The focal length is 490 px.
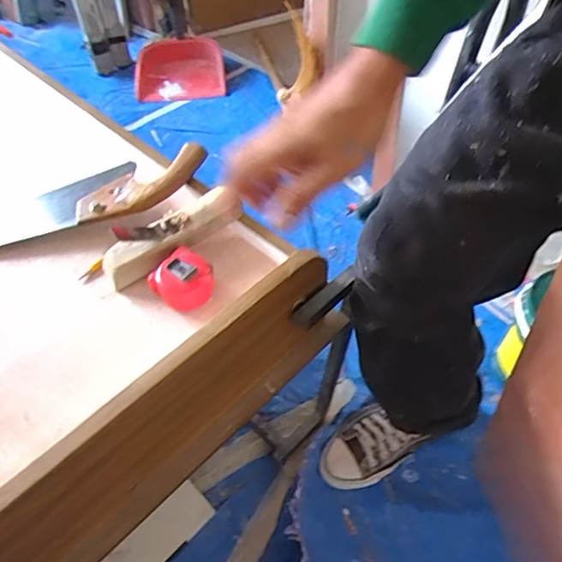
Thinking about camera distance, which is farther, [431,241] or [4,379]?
[4,379]

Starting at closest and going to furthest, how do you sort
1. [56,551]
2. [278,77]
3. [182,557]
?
[56,551] < [182,557] < [278,77]

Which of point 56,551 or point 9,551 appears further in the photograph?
point 56,551

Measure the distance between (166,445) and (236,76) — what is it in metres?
1.351

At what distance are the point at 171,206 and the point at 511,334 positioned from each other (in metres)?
0.619

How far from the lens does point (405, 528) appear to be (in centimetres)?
76.9

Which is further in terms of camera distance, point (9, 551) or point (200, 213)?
point (200, 213)

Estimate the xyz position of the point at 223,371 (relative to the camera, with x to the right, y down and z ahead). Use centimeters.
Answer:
(-6.0, 9.3, 50.9)

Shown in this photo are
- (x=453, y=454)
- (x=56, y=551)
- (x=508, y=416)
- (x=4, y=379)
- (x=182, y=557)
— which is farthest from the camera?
(x=453, y=454)

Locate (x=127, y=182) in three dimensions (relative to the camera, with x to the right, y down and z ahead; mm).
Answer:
(-206, -131, 661)

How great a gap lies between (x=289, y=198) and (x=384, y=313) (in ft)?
0.579

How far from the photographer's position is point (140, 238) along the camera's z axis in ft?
1.891

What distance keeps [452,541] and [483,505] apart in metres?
0.075

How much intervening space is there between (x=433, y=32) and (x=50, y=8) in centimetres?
188.1

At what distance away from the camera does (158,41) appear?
63.52 inches

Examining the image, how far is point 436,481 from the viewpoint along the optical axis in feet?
2.657

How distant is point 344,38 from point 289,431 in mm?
882

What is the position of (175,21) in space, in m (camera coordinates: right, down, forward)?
(-0.341, -0.835, 1.591)

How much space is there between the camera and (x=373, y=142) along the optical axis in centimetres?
37.7

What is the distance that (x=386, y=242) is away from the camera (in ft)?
1.514

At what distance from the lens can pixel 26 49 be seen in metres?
1.719

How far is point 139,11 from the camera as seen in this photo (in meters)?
1.623

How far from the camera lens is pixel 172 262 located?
1.853 feet
